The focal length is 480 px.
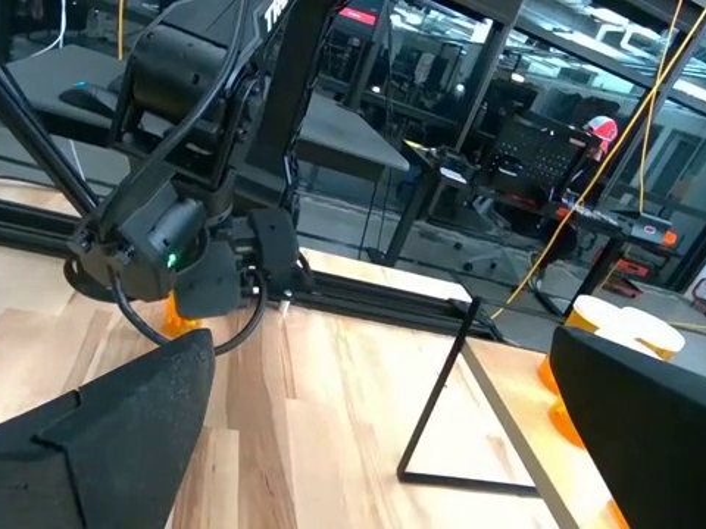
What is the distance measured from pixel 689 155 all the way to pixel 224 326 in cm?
481.0

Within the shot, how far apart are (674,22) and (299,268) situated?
3885mm

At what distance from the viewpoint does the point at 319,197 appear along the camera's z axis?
3612 mm

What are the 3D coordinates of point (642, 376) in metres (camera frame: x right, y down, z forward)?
(0.048, 0.019, 0.079)

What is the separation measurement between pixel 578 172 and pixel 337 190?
178.9 centimetres

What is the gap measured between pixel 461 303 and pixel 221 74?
22.48 inches

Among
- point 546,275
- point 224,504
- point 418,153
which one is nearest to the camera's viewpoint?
point 224,504

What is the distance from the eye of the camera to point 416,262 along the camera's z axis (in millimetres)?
3247

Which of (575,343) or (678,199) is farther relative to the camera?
(678,199)

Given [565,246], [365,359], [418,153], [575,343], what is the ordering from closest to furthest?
[575,343] < [365,359] < [418,153] < [565,246]

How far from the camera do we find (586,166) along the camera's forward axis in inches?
90.84

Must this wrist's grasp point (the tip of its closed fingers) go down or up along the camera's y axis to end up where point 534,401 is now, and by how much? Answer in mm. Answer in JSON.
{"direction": "down", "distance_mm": 75}

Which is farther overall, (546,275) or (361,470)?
(546,275)

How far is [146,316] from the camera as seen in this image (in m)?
0.478

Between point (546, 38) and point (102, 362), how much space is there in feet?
12.559

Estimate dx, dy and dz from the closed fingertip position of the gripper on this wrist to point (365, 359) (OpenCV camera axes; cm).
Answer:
(0.6, 9.2, 44.6)

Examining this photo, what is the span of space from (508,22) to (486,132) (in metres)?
0.763

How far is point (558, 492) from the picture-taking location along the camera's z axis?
9.95 inches

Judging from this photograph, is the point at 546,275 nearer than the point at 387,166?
No

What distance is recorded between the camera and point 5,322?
16.05 inches

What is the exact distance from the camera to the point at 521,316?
305.1cm

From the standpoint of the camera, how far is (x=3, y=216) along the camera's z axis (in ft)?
1.704

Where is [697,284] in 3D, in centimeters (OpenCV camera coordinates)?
(320.9, 18.5, 445.6)

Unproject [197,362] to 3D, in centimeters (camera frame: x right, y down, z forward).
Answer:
(-3.1, 2.0, 9.5)

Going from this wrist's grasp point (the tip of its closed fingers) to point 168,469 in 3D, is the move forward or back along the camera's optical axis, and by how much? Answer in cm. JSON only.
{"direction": "back", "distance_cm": 2.6}

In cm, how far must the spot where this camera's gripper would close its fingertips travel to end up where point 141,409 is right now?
5.5

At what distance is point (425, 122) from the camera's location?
3608 mm
